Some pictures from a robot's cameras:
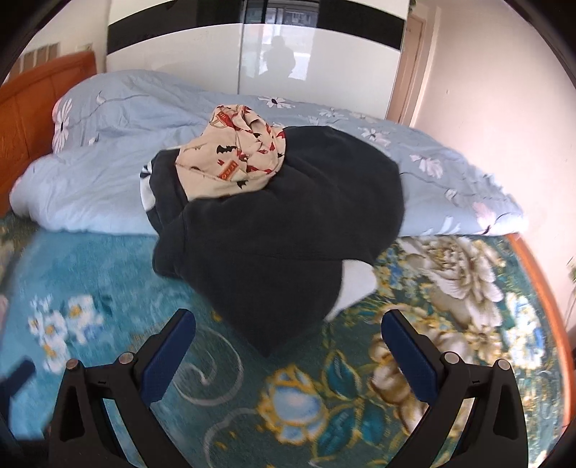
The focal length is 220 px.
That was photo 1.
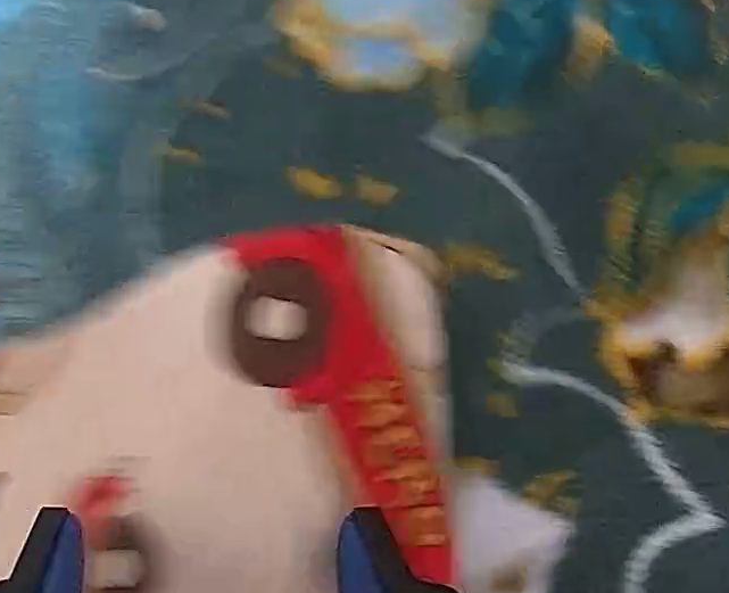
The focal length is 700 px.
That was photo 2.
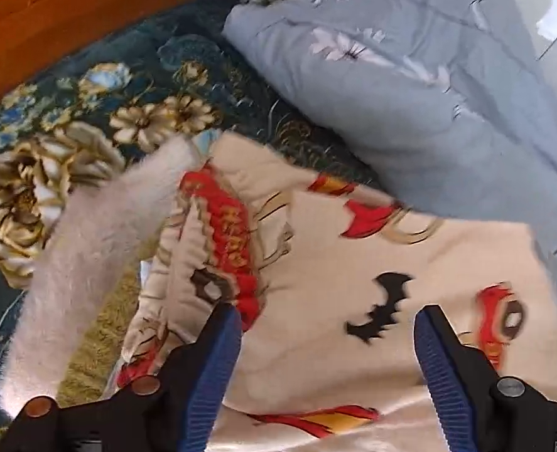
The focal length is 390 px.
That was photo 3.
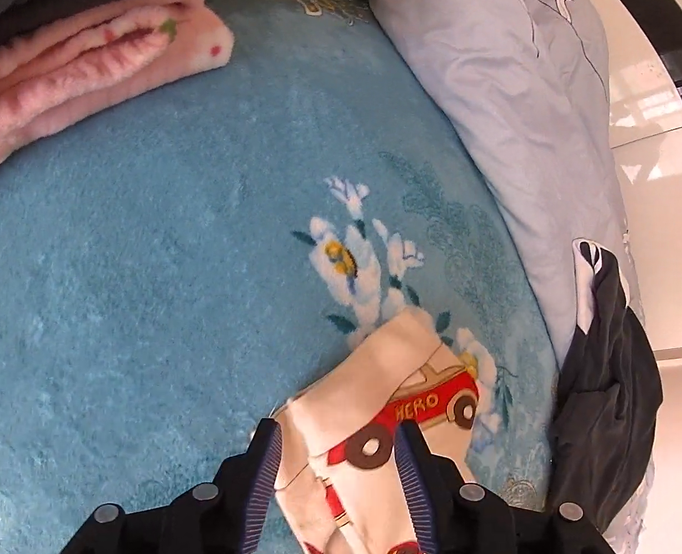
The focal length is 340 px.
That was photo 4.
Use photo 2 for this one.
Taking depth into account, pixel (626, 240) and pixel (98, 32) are 22.1 cm apart.
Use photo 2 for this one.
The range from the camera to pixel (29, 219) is 23.8 cm.
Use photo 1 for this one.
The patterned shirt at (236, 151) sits 34.4 cm from the camera.
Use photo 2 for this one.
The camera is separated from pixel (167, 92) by 23.5 cm.
